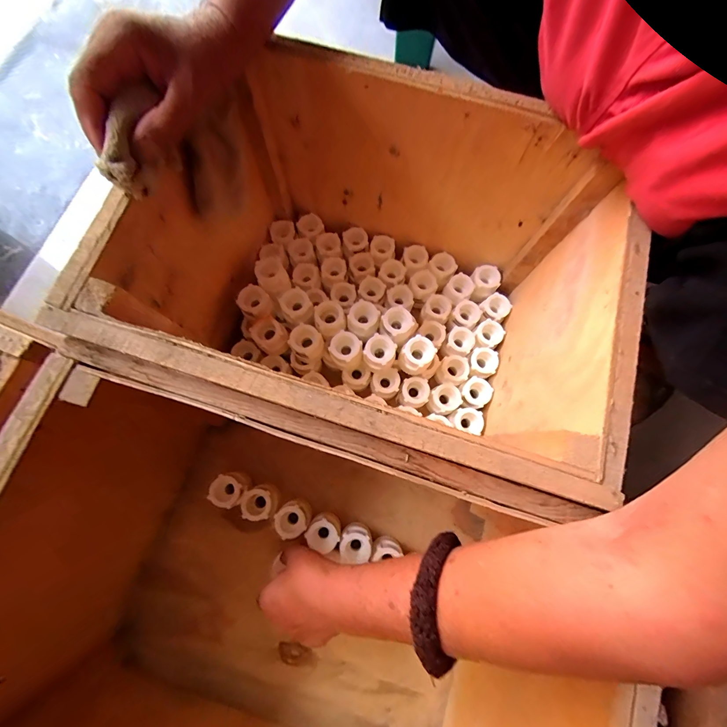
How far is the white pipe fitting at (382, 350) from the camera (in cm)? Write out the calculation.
Endpoints: (376, 333), (376, 371)
True size ≈ 4.8 cm
Size in pixels = 371 - 333 = 38 px
Focal length ≈ 330 px
Depth = focal length × true size / size in pixels = 330 × 4.8 / 38 = 41.7 cm
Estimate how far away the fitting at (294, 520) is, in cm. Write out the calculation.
Endpoints: (292, 500), (292, 540)
True size ≈ 4.9 cm
Size in pixels = 540 - 500 = 40 px
Depth = focal length × true size / size in pixels = 330 × 4.9 / 40 = 40.4 cm
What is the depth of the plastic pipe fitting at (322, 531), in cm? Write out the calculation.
Endpoints: (334, 515), (314, 551)
True size ≈ 5.0 cm
Size in pixels = √((334 - 314)² + (551 - 515)²) = 41 px
Depth = focal length × true size / size in pixels = 330 × 5.0 / 41 = 40.2 cm
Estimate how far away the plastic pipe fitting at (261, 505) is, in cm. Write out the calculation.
Endpoints: (239, 502), (278, 502)
True size ≈ 4.9 cm
Size in pixels = 278 - 239 = 39 px
Depth = focal length × true size / size in pixels = 330 × 4.9 / 39 = 41.5 cm
